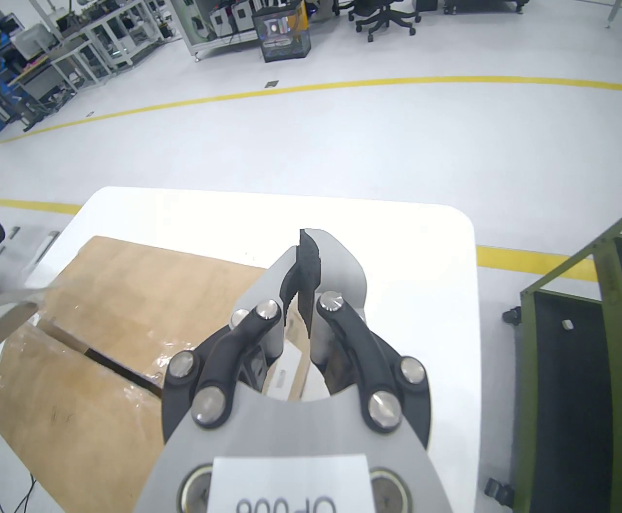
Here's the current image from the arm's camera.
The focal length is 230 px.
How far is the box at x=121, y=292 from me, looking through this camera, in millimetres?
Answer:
About 247 millimetres.
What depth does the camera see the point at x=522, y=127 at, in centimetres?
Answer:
About 123.7 centimetres.
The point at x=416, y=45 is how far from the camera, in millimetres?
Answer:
About 1964 millimetres.
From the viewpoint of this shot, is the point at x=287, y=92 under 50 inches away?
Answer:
Nope.
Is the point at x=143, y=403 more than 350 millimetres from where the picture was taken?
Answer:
Nope.
